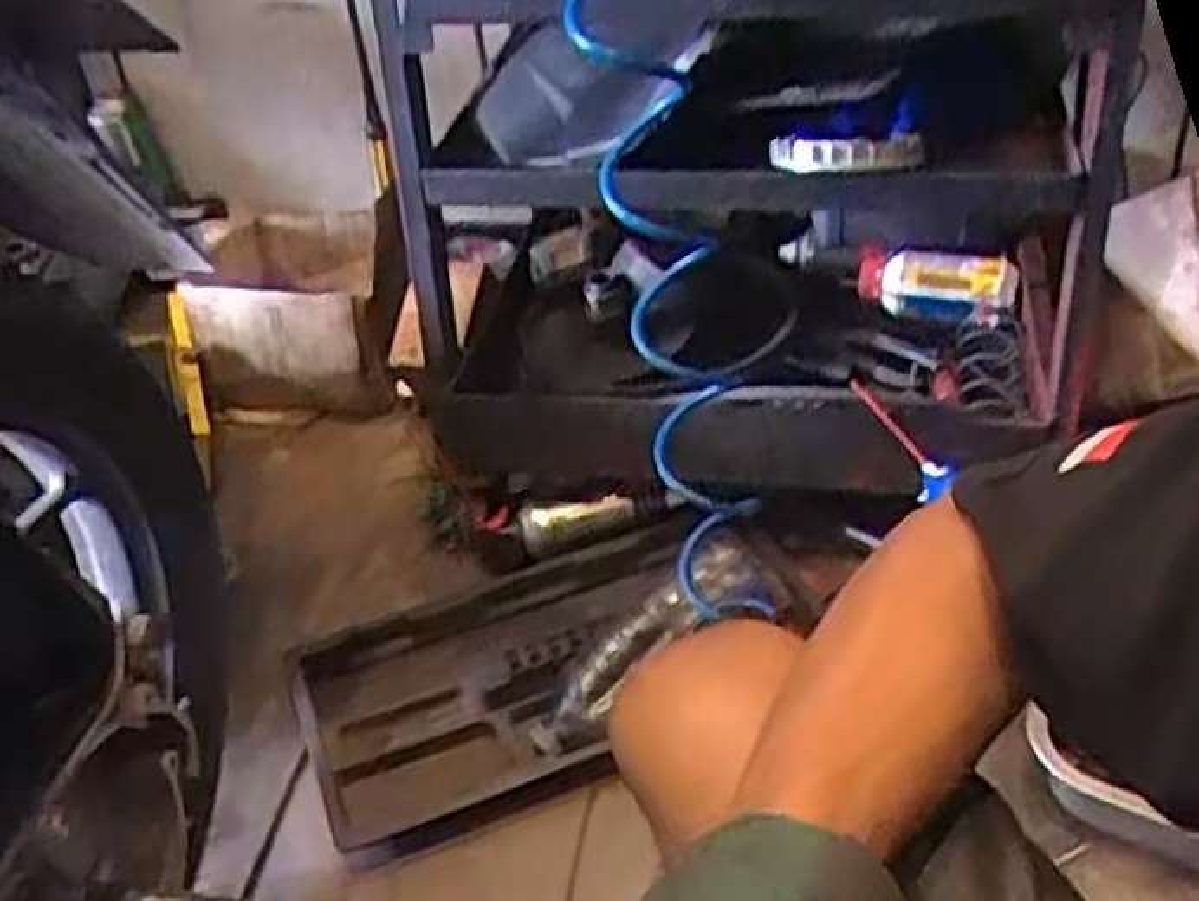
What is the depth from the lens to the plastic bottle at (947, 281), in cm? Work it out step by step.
Opposite edges: (856, 281), (1016, 292)
Physical size across the line of sight ≈ 15.4 cm
Size in pixels = √((1016 − 856)² + (292 − 281)²) = 160 px
Focal length ≈ 1250 px
Distance from the camera = focal length × physical size / size in pixels = 1250 × 15.4 / 160 = 120.3 cm
